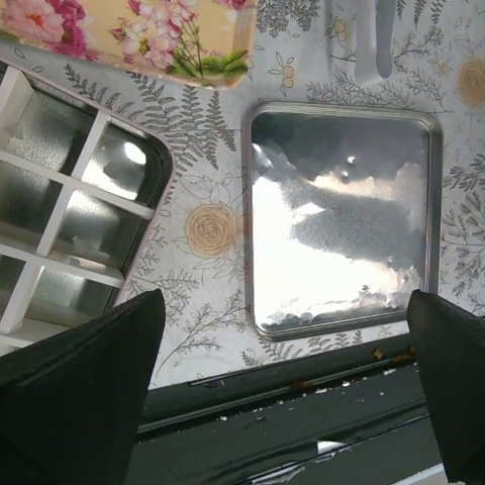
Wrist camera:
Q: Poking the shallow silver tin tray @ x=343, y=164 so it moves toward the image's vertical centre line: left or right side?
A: Right.
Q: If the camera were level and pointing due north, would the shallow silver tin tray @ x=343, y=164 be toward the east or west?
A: East.
